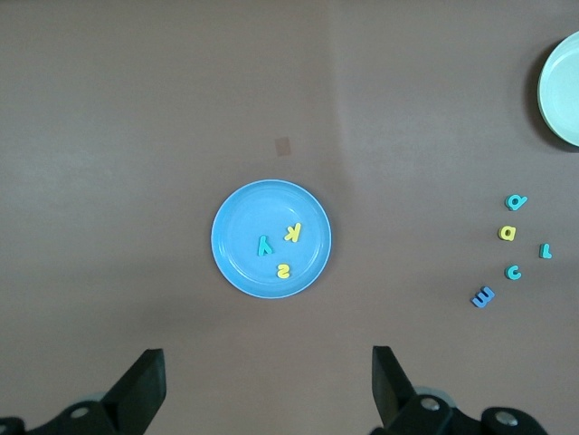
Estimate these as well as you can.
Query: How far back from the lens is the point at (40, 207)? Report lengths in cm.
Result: The camera is 58.8 cm from the point at (40, 207).
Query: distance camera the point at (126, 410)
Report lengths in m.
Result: About 0.116 m.
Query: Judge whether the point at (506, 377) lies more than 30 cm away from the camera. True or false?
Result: true
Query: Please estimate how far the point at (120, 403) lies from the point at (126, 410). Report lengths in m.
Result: 0.004 m
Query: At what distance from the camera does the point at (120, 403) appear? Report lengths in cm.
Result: Its depth is about 11.4 cm.
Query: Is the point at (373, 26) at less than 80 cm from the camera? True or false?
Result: true
